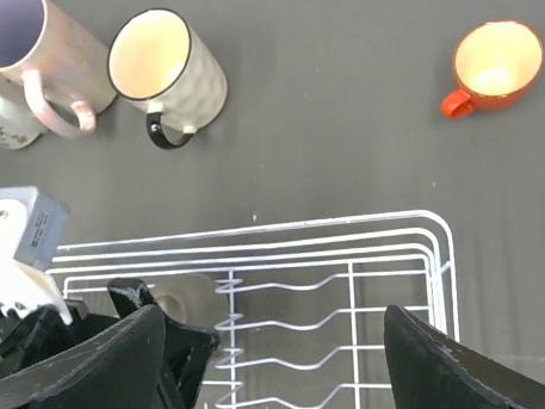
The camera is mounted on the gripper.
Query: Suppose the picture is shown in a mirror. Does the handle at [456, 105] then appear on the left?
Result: Yes.
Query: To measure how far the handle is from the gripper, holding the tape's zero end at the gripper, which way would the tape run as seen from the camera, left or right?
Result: Right.
